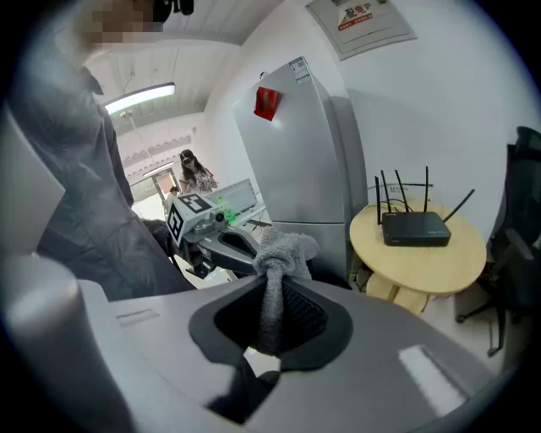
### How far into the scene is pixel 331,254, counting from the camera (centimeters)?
75.6 cm

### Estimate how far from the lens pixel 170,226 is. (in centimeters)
22.2 cm

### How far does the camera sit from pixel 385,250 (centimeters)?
33.8 cm

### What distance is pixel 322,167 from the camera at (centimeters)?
56.2 cm

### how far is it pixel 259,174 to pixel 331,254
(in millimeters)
695 mm

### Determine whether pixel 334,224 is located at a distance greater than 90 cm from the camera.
no

